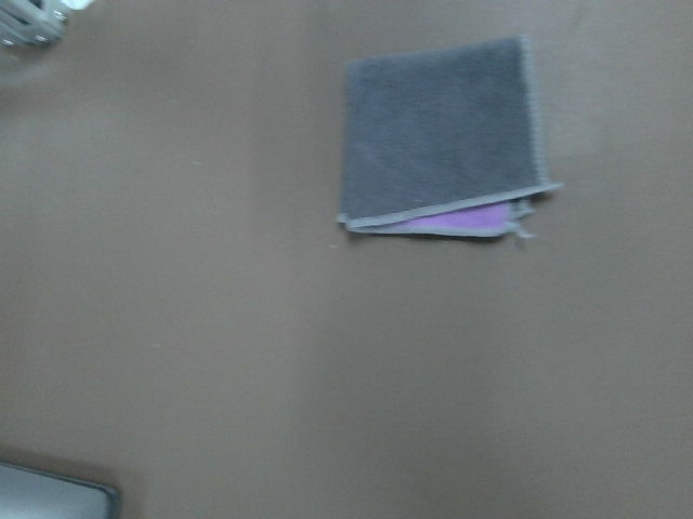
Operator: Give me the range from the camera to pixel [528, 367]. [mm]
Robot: approx. 308 millimetres
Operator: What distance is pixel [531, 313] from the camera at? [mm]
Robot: approx. 311 millimetres
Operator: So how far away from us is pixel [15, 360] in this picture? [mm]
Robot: approx. 396 millimetres
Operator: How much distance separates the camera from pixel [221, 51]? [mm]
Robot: approx. 386 millimetres
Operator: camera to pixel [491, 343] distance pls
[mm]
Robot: approx. 314 millimetres
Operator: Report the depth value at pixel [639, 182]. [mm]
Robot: approx. 305 millimetres
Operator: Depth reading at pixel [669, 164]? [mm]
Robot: approx. 302 millimetres
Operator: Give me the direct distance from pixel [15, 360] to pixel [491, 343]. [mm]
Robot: approx. 364 millimetres
